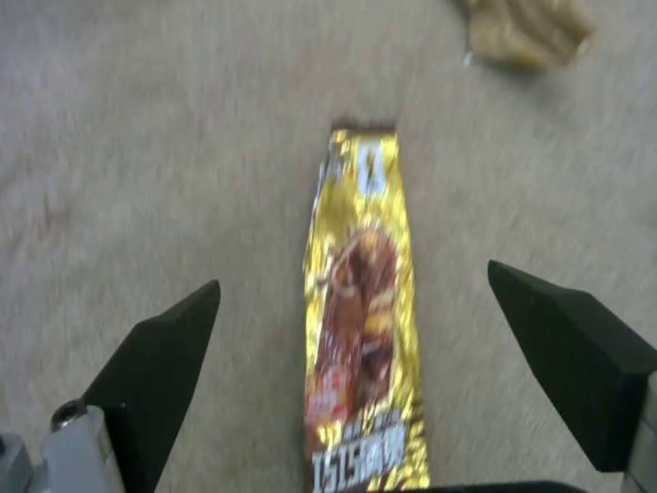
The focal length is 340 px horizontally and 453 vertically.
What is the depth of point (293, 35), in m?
0.271
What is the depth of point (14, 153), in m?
0.216
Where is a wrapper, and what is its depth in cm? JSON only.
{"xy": [363, 422], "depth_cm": 18.0}
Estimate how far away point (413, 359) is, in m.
0.198
